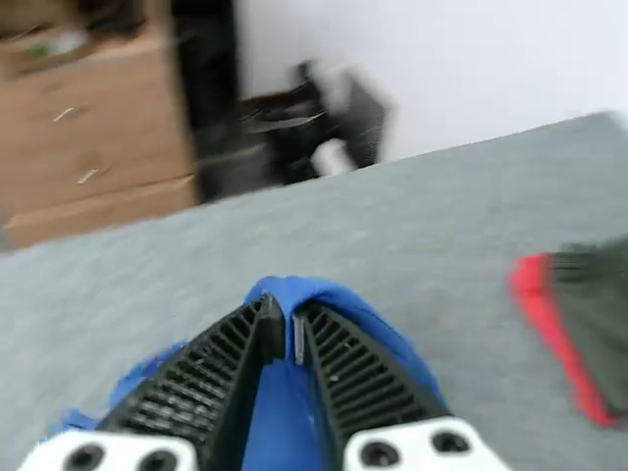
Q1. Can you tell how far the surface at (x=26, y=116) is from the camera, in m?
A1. Looks like 1.220 m.

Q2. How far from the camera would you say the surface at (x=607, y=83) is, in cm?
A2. Its depth is about 66.1 cm.

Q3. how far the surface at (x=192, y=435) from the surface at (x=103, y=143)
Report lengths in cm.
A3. ~142.7 cm

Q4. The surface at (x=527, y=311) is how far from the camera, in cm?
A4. 47.0 cm or so.

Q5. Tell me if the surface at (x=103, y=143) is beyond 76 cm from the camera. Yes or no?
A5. yes

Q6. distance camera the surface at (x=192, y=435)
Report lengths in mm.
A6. About 80 mm from the camera.

